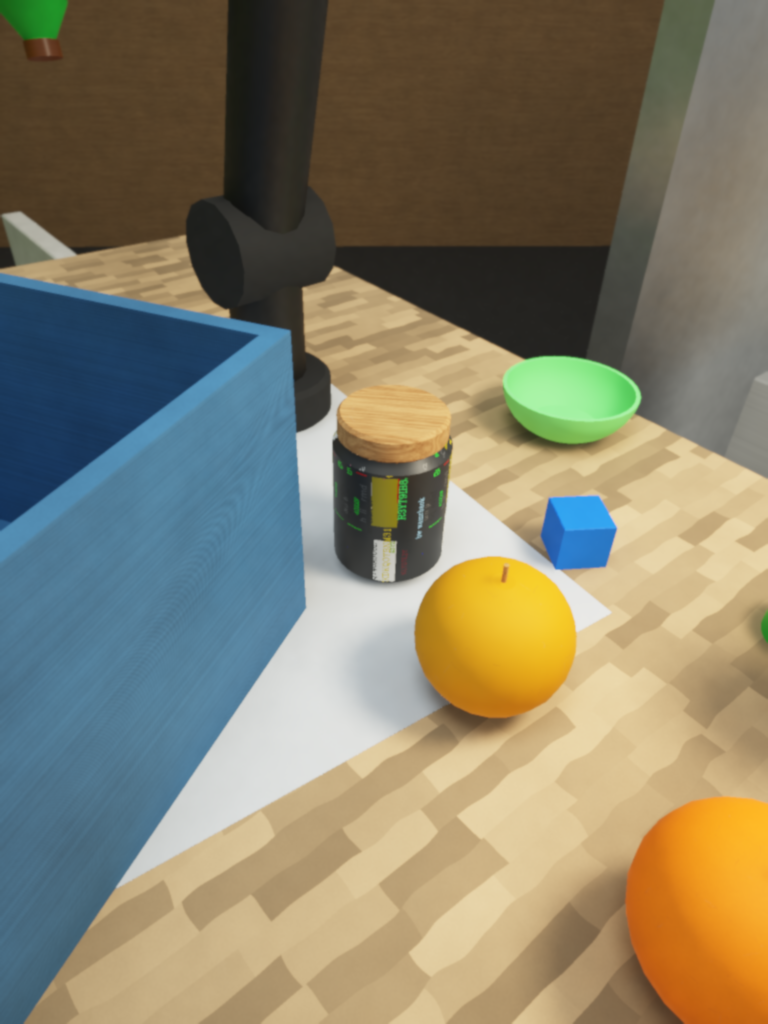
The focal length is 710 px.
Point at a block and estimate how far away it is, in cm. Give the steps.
Position in the image: (578, 532)
Endpoints: (541, 534), (616, 530)
Span in pixels = sqrt((616 - 541)^2 + (534 - 530)^2) = 75 px
Real span: about 4.8 cm
Distance = focal length * real span / span in pixels = 710 * 4.8 / 75 = 45.4 cm
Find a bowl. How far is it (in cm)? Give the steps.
Position in the image: (569, 398)
Endpoints: (506, 400), (639, 400)
Span in pixels = 639 - 506 = 133 px
Real span: about 10.4 cm
Distance = focal length * real span / span in pixels = 710 * 10.4 / 133 = 55.5 cm
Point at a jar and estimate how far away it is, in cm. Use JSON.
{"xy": [390, 481], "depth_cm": 37.5}
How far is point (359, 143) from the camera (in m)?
2.847
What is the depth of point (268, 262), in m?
0.475
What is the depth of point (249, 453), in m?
0.298
